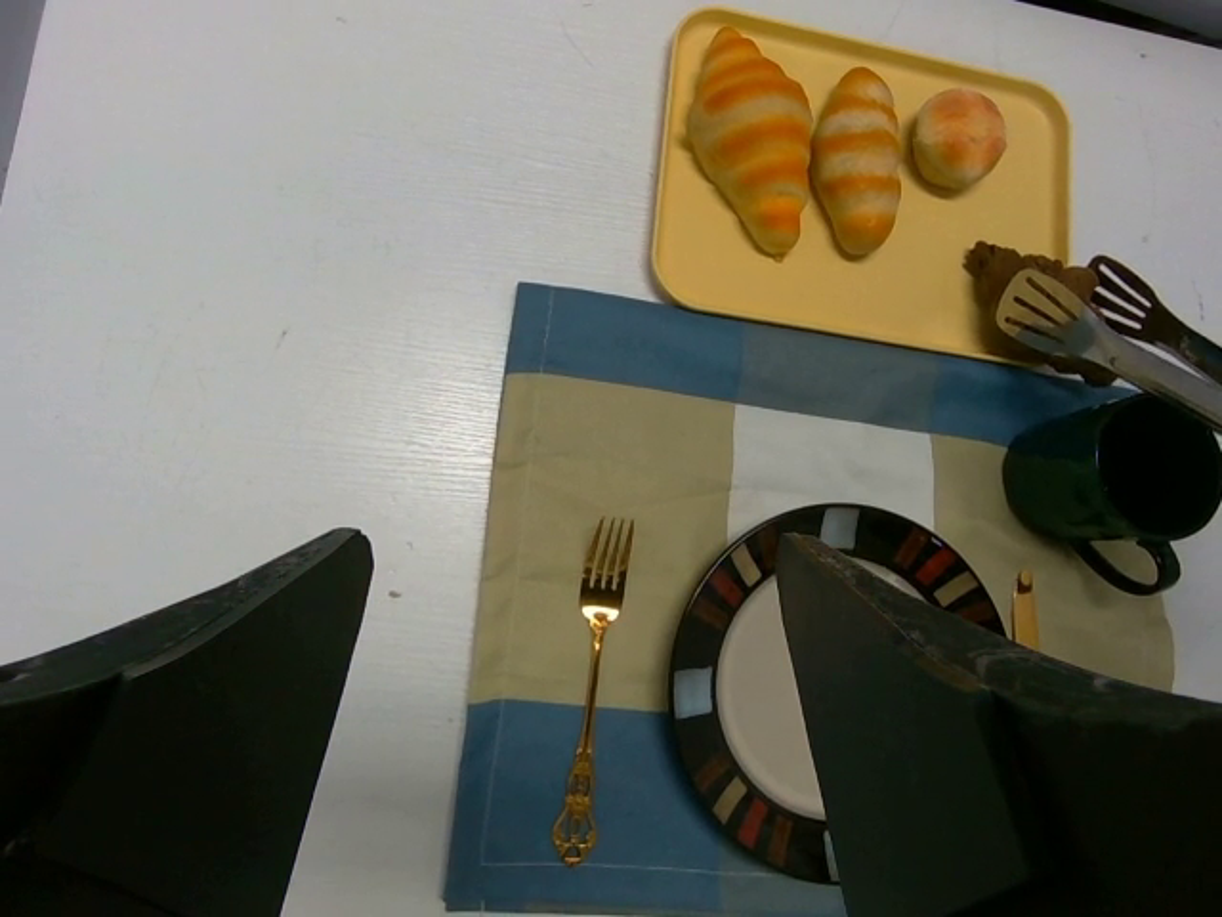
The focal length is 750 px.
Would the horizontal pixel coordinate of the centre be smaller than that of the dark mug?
yes
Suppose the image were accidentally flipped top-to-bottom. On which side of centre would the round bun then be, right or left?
right
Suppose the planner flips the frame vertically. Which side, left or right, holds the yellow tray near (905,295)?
right
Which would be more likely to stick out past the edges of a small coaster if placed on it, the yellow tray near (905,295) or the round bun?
the yellow tray
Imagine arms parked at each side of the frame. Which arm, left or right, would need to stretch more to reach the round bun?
left
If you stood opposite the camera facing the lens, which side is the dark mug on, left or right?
left
